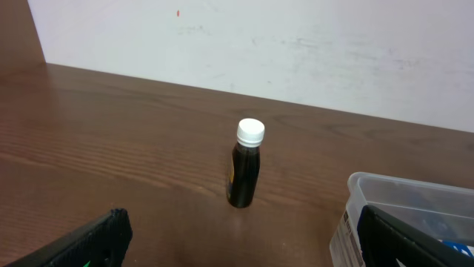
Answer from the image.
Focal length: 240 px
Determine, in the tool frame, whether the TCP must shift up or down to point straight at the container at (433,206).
Down.
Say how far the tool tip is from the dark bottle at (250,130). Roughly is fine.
17 centimetres.
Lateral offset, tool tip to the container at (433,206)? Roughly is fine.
20 centimetres right.
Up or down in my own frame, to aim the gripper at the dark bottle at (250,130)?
Down.
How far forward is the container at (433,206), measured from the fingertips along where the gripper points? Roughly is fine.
12 centimetres.
